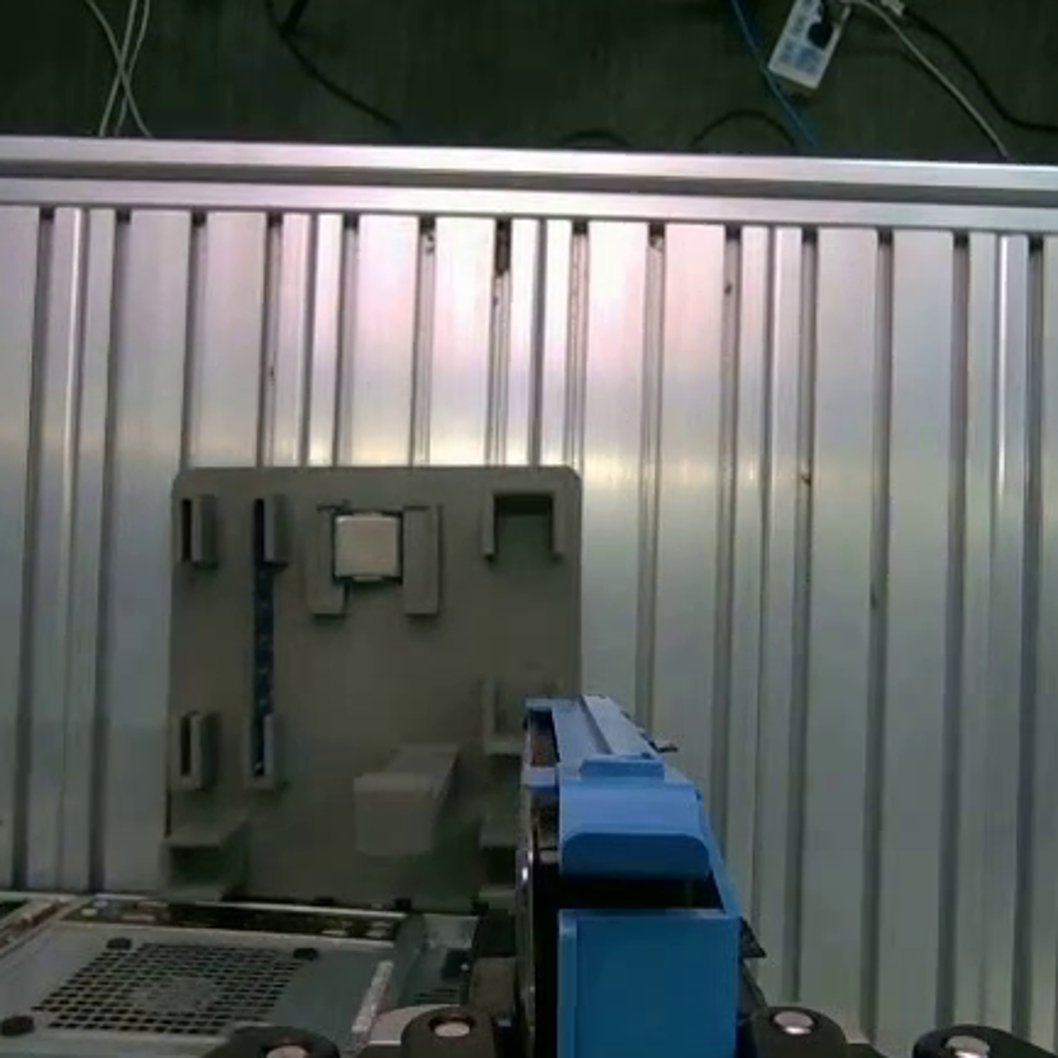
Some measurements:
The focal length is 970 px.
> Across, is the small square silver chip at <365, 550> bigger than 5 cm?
no
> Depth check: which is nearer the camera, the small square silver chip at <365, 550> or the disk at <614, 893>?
the disk
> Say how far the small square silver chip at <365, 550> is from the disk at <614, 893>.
38.2 cm
